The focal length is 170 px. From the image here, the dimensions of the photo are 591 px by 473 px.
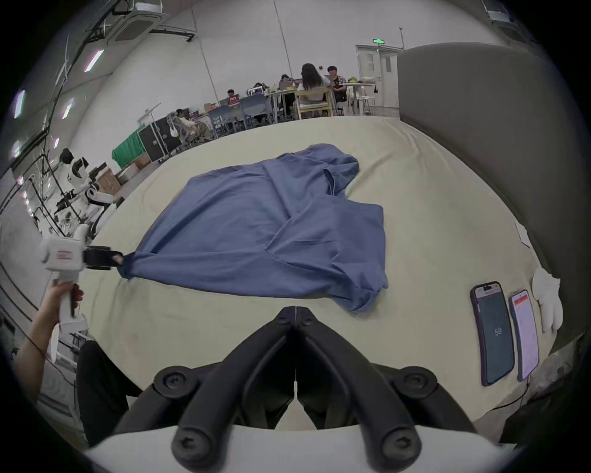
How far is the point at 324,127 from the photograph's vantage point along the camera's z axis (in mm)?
827

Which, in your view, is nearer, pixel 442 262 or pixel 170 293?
pixel 442 262

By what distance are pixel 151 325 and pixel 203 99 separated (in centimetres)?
704.8

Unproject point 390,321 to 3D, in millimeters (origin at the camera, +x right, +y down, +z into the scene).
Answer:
(125, 110, 191)

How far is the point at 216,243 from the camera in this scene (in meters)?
0.336

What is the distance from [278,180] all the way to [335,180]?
0.498 feet

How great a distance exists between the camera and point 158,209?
0.546 m

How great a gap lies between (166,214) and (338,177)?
1.814 feet

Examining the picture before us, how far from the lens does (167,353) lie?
0.641 feet

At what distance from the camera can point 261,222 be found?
0.351 meters

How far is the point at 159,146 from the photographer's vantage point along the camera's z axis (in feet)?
12.008

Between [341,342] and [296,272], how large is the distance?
17.3 centimetres

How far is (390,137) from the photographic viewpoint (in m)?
0.621

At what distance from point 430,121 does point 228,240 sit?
3.412 feet

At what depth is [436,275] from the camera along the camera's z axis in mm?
213

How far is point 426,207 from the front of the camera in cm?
31.2

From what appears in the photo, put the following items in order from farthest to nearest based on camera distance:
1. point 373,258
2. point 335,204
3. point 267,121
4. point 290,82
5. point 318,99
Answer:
point 267,121
point 290,82
point 318,99
point 335,204
point 373,258

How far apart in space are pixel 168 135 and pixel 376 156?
5.991m

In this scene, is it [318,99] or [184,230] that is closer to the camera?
[184,230]

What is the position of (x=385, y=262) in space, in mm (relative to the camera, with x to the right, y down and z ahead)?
(142, 41, 252)

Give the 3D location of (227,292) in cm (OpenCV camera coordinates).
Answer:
(-11.0, 9.0, 26.3)

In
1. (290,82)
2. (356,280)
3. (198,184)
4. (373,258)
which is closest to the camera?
(356,280)
